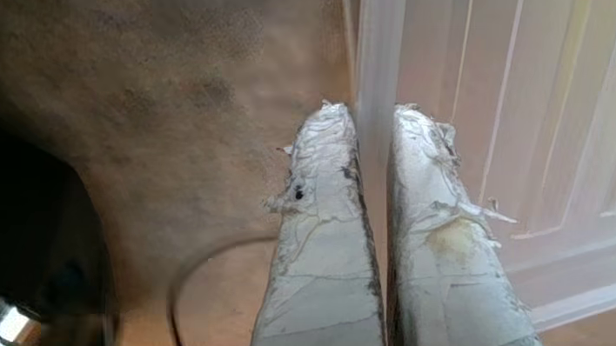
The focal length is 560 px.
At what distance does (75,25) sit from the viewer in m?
0.378

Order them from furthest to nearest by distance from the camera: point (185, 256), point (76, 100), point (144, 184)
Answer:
1. point (185, 256)
2. point (144, 184)
3. point (76, 100)

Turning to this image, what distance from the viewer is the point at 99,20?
0.374 m

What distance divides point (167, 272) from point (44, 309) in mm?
361

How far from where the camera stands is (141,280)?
0.695 metres

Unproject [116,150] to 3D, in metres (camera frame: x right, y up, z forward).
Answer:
(-0.165, 0.019, 0.488)

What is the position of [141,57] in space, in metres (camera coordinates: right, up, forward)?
(-0.119, 0.082, 0.402)

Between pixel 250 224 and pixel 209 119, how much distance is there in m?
0.168

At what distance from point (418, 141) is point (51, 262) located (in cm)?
32.6

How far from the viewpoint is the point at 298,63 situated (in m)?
0.410

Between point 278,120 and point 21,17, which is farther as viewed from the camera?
point 278,120

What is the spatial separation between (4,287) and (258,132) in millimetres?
221

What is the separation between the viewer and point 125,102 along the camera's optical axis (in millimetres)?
439

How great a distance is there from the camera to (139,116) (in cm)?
45.3

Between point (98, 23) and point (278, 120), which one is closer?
point (98, 23)

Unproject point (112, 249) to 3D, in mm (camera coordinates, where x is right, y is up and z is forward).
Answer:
(-216, -85, 631)

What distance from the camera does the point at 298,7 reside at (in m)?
0.369

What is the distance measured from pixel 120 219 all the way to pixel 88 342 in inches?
4.74

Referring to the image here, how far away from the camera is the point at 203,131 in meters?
0.468

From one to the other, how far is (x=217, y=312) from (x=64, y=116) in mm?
399

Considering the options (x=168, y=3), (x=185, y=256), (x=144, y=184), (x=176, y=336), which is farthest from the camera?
(x=176, y=336)

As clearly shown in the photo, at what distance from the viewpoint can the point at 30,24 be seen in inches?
14.80

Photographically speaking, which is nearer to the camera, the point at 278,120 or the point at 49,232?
the point at 49,232
